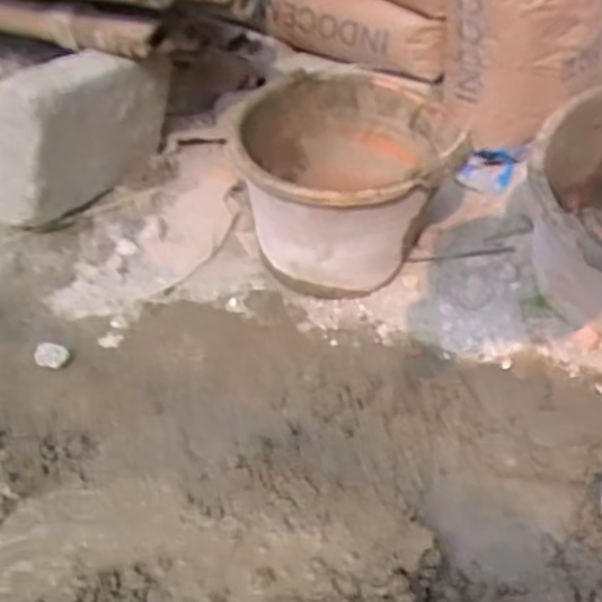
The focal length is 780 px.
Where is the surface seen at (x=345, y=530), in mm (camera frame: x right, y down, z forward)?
(44, 229, 774)

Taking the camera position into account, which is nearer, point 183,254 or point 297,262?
point 297,262

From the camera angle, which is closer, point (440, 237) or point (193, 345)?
point (193, 345)

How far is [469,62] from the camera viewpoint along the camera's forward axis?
1.216m

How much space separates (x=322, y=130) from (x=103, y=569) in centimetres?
62.2

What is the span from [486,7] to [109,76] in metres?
0.538

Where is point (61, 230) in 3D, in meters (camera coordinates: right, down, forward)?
(-0.350, -0.103, 1.136)

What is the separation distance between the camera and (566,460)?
76.6 centimetres

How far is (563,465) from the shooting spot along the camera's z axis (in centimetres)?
76.5

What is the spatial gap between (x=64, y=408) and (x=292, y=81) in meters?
0.490

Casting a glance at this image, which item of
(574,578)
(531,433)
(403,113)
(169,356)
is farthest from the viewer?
(403,113)

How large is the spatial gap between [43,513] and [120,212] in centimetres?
52.4

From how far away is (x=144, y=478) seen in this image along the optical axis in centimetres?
81.2

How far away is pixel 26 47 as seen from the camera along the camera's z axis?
1.439 metres

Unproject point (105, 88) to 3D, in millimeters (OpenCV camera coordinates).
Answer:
(-273, -296, 1088)

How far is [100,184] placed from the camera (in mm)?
1170

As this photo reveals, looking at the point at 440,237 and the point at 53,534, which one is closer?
the point at 53,534

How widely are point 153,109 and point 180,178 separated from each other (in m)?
0.116

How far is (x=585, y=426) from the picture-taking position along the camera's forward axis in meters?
0.803

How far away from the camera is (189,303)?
3.188 ft

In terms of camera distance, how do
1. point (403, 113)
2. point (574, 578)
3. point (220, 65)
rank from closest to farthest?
1. point (574, 578)
2. point (403, 113)
3. point (220, 65)

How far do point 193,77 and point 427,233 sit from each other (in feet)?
1.753

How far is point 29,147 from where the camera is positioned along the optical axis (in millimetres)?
1015
